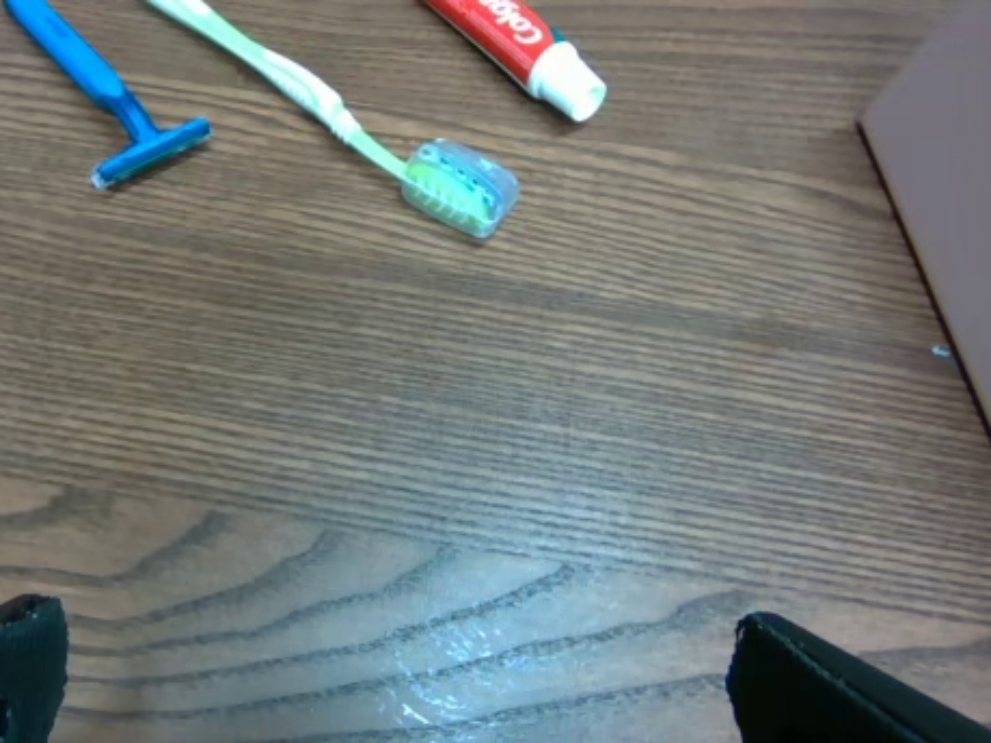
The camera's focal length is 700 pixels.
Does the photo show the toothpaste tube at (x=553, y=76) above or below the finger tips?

Above.

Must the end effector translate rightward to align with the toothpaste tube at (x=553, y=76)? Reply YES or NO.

YES.

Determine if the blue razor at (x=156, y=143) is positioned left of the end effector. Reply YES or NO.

YES.

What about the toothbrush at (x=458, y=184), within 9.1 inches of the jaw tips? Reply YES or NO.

YES.

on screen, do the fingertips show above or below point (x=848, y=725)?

Above.

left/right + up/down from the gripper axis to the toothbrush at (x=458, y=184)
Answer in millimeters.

21 millimeters right and 32 millimeters up.

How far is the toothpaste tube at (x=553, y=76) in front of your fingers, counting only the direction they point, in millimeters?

210 millimeters.

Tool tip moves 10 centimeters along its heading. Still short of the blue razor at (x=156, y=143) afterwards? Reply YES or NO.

YES.

